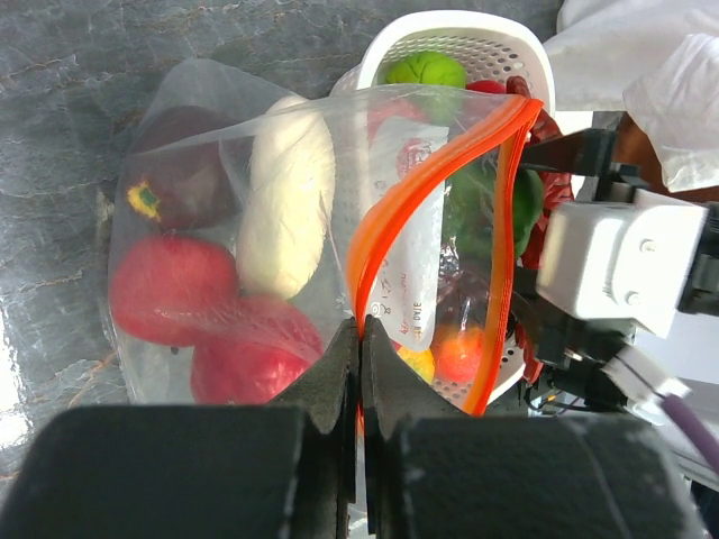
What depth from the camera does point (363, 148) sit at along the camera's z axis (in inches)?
9.10

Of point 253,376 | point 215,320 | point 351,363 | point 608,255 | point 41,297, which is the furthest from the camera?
point 41,297

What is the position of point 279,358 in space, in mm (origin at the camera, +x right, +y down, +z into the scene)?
(-47, 47, 238)

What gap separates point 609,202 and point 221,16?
28.4 centimetres

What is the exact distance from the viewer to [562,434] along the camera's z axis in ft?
0.108

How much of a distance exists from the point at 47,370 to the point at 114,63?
0.672 ft

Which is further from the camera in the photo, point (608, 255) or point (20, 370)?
point (20, 370)

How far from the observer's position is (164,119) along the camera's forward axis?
297 mm

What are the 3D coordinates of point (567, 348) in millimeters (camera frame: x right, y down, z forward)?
(101, 39, 219)

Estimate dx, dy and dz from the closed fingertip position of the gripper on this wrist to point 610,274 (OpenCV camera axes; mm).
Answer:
(91, -17, 11)

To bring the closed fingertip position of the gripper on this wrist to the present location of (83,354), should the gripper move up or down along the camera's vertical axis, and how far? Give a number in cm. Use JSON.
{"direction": "down", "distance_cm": 3.9}

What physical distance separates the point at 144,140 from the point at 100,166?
32 mm

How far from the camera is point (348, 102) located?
240 mm

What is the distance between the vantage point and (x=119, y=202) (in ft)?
0.950

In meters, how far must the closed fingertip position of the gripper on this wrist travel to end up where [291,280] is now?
0.120

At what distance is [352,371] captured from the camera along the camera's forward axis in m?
0.099

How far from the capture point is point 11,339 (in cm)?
27.4

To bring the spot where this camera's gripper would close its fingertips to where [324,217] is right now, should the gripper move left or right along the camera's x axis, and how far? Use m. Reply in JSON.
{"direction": "left", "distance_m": 0.022}

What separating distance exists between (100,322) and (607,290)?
309 millimetres

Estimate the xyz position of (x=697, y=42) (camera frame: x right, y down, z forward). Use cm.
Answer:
(24.9, -17.2, 32.8)

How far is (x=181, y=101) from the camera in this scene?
1.000 feet

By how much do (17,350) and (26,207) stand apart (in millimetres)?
92

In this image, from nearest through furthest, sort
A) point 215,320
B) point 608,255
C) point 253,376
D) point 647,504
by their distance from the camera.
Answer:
point 647,504, point 608,255, point 253,376, point 215,320

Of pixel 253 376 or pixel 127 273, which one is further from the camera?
pixel 127 273

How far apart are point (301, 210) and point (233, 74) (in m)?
0.144

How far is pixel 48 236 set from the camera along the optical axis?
0.904 feet

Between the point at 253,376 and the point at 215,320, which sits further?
the point at 215,320
